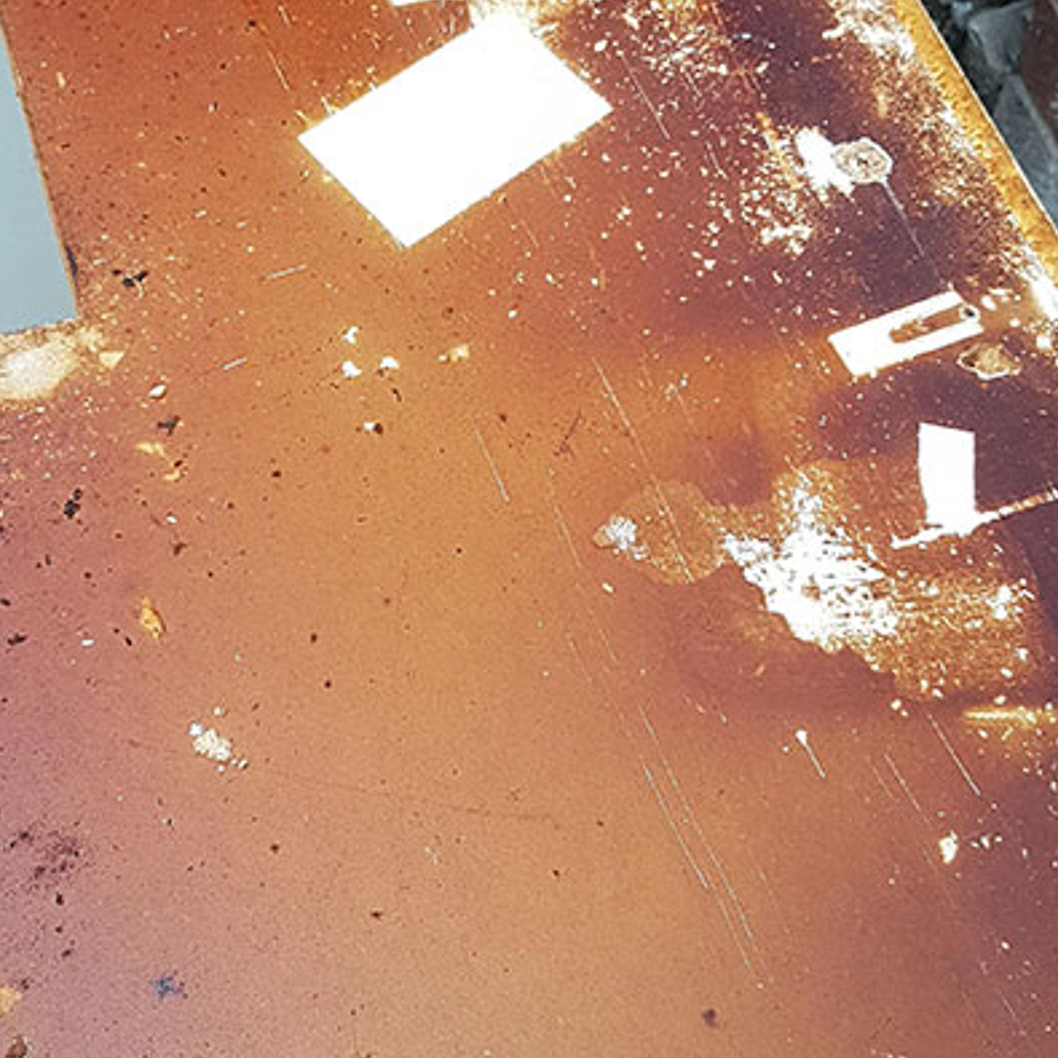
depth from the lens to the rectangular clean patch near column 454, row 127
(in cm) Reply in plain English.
Looking through the camera, the rectangular clean patch near column 454, row 127 is about 94.4 cm away.
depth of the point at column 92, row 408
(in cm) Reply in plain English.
Looking through the camera, the point at column 92, row 408 is about 89.1 cm away.
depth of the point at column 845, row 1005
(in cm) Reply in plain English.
Looking through the camera, the point at column 845, row 1005 is about 81.5 cm away.
